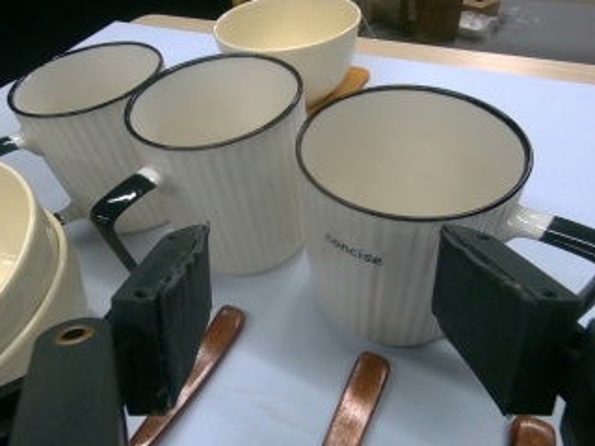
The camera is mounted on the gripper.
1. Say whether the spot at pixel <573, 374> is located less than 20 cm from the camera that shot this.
Yep.
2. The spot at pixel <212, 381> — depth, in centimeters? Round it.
19 cm.
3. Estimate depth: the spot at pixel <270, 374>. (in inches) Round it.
8 in.
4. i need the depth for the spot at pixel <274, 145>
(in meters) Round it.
0.18 m.
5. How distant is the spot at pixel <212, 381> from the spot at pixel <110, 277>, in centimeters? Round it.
10 cm.
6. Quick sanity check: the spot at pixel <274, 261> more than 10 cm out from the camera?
Yep.
